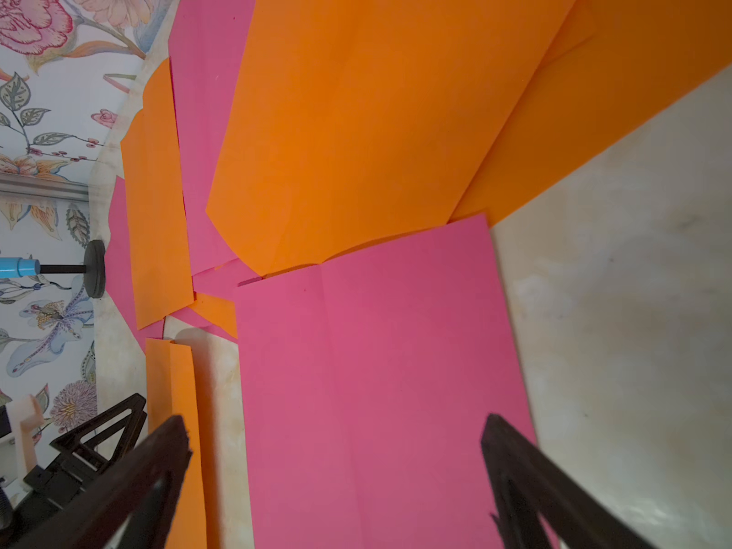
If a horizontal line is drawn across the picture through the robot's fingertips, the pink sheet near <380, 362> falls above it.
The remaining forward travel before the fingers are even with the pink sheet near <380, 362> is 2.9 inches.
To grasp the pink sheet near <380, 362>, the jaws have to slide right.
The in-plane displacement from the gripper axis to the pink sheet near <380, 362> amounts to 1.0 inches right and 1.5 inches down.
